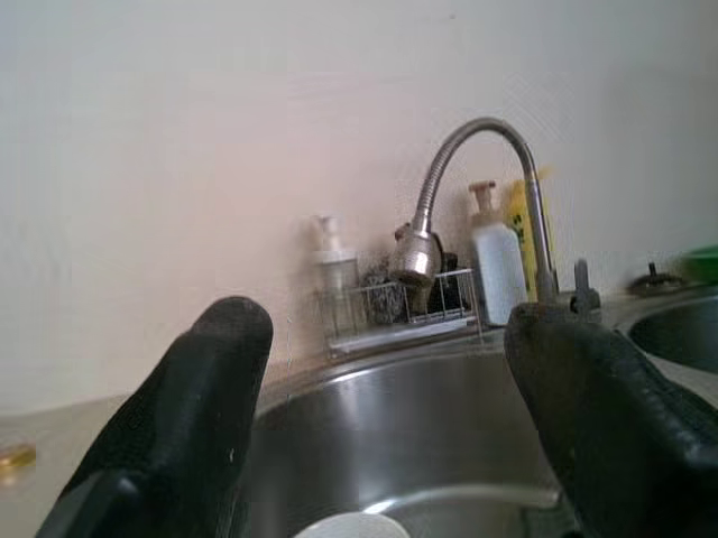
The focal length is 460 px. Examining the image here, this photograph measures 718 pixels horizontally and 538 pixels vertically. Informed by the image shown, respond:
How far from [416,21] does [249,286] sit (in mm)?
424

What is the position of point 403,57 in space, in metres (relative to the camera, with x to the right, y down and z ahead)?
(0.057, -0.287, 0.618)

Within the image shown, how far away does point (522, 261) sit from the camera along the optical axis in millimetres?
604

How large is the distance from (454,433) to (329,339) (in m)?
0.179

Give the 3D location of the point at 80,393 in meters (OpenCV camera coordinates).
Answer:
(-0.352, 0.157, 0.570)

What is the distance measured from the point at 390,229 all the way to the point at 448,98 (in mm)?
198

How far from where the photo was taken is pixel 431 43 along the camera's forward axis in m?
0.624

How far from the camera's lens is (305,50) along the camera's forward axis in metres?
0.601

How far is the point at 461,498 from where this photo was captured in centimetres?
48.1

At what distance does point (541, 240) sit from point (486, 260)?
2.89 inches

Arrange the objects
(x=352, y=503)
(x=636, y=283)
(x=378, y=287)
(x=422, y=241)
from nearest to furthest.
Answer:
(x=422, y=241) → (x=352, y=503) → (x=378, y=287) → (x=636, y=283)

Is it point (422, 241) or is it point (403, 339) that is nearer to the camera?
point (422, 241)

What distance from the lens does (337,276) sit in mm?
563

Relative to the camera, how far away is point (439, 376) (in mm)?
514

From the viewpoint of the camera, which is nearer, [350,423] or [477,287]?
[350,423]

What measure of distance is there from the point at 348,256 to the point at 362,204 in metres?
0.087

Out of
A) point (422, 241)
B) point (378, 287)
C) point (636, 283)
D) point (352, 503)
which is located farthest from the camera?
point (636, 283)

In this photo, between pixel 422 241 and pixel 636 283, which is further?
pixel 636 283

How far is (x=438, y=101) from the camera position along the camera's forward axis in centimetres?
62.4

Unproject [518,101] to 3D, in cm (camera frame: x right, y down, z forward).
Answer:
(22.4, -23.7, 64.4)

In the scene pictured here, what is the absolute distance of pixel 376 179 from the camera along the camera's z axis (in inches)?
24.14

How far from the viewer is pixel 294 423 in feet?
1.494

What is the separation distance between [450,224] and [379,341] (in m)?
0.195
